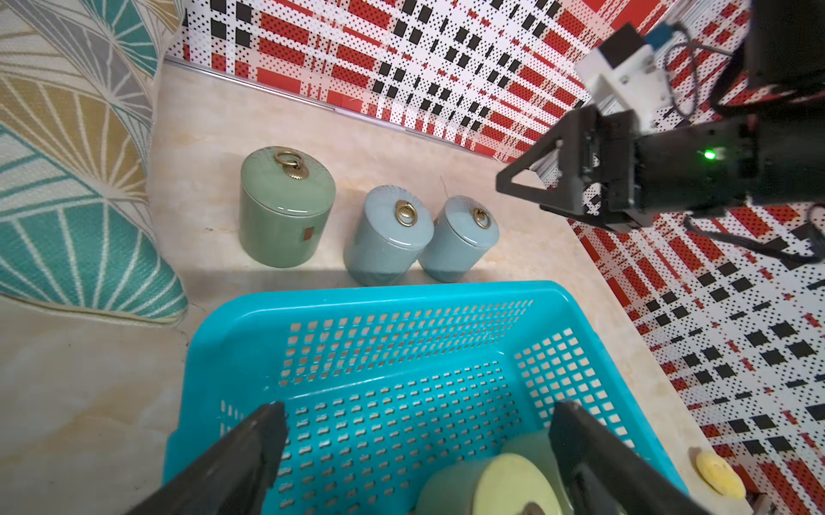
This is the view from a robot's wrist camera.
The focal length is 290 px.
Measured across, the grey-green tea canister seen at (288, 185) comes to 7.8 centimetres.
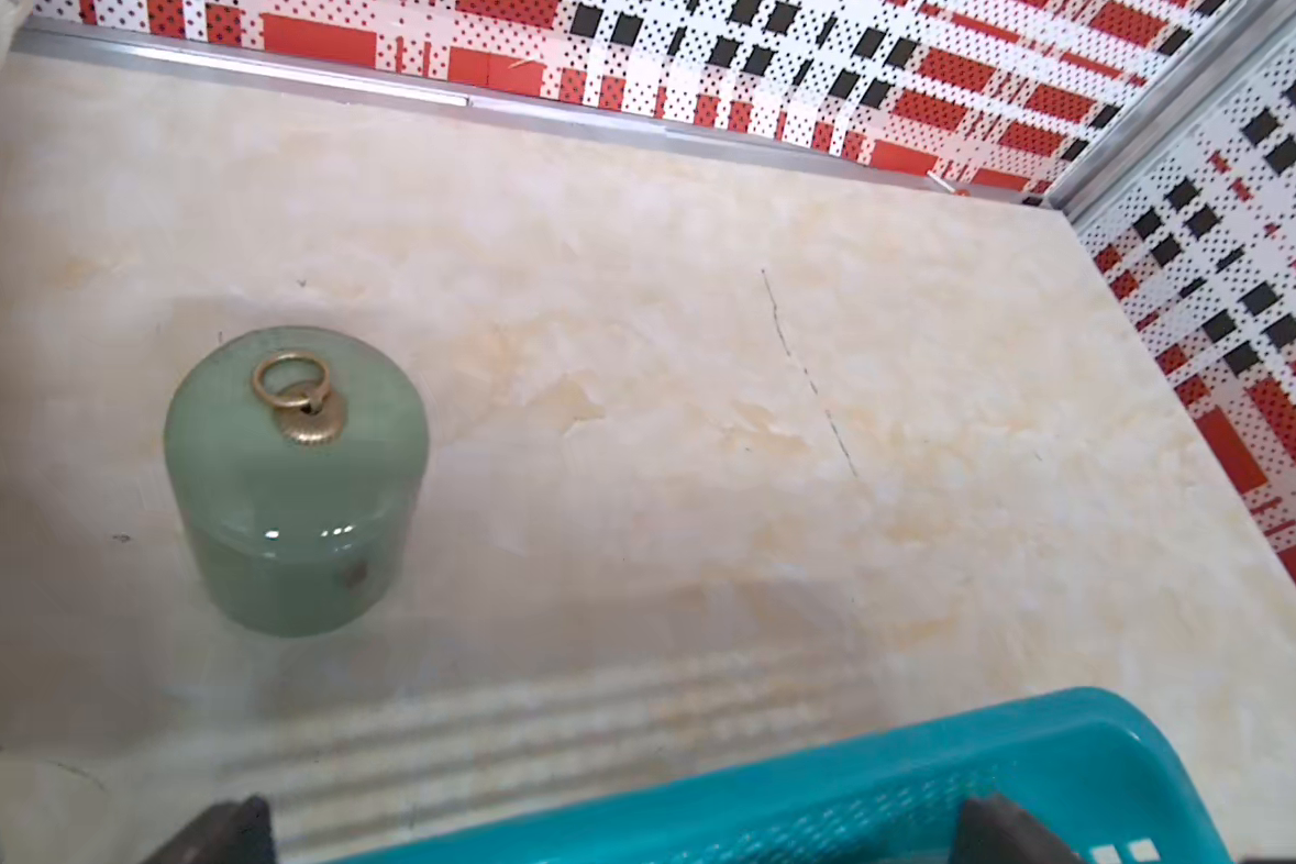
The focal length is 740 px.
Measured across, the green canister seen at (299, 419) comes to 7.5 centimetres.
